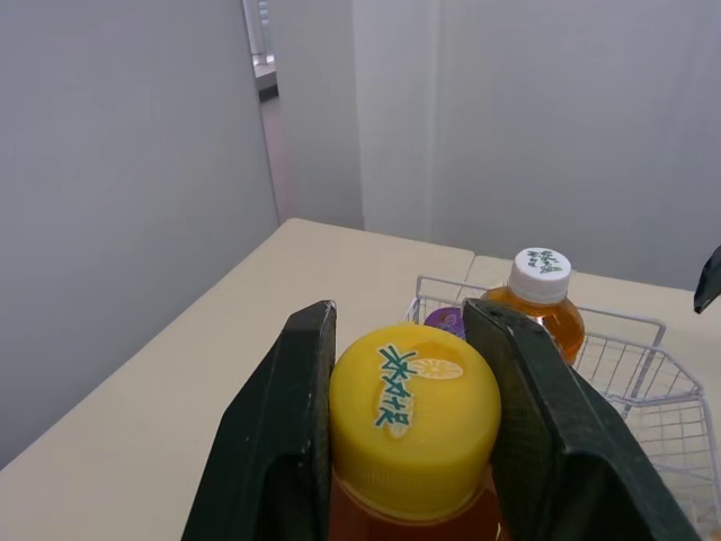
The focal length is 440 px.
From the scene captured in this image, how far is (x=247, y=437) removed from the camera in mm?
60

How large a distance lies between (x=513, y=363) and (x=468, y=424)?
12 millimetres

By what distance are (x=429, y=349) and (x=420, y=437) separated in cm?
1.7

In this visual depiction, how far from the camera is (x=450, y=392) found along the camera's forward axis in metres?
0.073

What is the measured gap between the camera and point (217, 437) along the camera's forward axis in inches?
2.40

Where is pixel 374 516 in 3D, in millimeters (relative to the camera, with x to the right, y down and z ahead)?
(2, 42, 75)

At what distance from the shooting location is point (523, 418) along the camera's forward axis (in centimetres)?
6.6

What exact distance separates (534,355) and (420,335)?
0.069ft

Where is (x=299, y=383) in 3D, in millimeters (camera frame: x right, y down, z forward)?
(-9, 16, 64)

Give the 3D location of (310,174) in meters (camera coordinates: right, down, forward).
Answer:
(-0.109, -0.201, 0.916)

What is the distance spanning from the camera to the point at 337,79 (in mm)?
787

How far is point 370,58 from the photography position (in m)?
0.781

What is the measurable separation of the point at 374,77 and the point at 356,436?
0.830 metres

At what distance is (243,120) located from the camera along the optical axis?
85.0 centimetres

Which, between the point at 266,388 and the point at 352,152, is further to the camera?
the point at 352,152

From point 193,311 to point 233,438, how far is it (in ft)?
2.158

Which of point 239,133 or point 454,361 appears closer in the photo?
point 454,361

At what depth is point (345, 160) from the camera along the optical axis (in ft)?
2.830

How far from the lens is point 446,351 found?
0.080 metres

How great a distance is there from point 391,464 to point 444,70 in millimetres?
1045

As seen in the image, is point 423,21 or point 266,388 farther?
point 423,21
